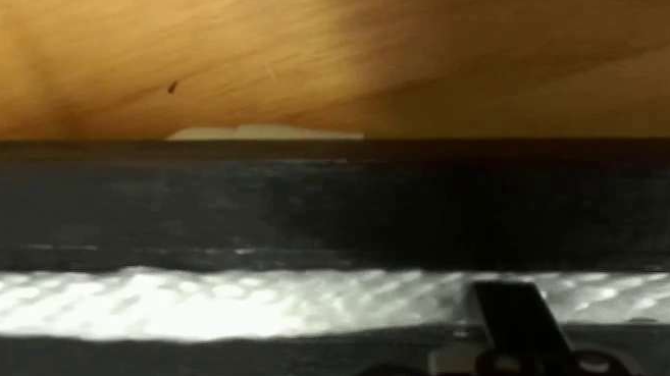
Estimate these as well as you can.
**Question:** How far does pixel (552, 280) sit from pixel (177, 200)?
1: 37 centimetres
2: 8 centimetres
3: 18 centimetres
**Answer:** 2

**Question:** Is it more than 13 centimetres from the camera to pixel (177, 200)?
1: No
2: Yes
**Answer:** 2

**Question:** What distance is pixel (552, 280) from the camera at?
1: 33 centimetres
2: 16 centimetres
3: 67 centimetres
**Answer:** 2

